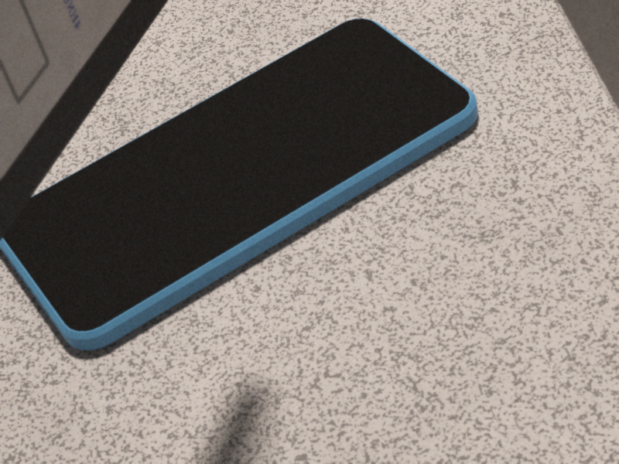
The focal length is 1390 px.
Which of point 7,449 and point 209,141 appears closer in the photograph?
point 7,449

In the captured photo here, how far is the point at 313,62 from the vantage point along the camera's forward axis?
0.492 m

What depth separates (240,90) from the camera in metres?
0.489

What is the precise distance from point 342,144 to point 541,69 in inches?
2.99

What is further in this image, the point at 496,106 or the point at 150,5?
the point at 496,106

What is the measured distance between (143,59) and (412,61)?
11.1 cm

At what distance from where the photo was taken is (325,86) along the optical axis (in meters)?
0.481

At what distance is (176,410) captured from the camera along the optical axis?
40.1cm

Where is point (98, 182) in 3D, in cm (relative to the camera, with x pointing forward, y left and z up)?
(46.9, 7.1, 1.7)

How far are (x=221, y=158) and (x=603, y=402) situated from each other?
16.0cm

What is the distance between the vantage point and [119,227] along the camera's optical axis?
1.478ft

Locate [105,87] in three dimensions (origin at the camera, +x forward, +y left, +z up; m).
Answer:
(0.323, 0.047, 0.034)

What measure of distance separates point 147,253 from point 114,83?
0.107 metres

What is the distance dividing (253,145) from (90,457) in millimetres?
125

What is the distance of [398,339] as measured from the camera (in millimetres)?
402

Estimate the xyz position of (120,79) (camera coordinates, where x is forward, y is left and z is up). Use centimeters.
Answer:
(52.4, 7.1, 5.8)

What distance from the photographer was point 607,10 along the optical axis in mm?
1819

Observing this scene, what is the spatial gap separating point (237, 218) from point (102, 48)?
130 mm

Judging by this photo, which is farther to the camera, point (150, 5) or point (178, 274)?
point (178, 274)

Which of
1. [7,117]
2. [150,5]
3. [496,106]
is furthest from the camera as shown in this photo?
[496,106]

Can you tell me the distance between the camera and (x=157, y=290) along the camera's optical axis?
16.77 inches

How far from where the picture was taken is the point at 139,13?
333 millimetres

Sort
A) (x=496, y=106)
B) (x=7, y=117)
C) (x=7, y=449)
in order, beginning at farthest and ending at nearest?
(x=496, y=106), (x=7, y=449), (x=7, y=117)
